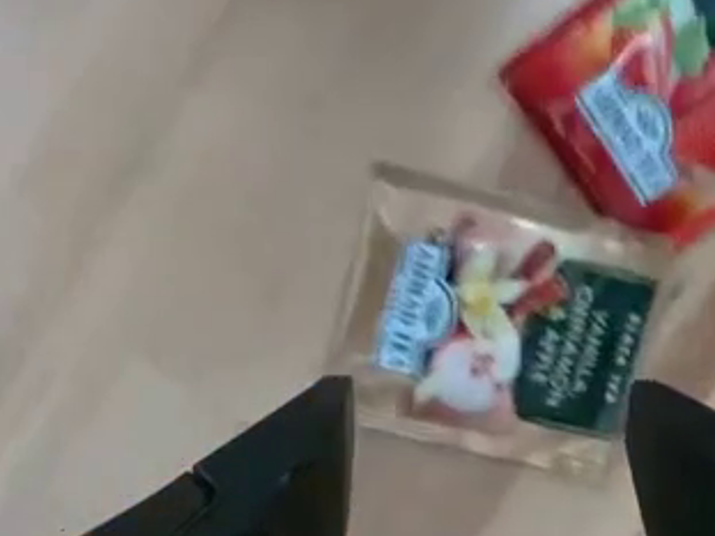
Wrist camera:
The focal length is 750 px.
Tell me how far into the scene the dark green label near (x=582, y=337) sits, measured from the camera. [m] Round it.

Roughly 0.19 m from the viewpoint.

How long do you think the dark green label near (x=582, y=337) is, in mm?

Maybe 42 mm.

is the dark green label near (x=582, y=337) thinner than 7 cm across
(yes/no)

yes

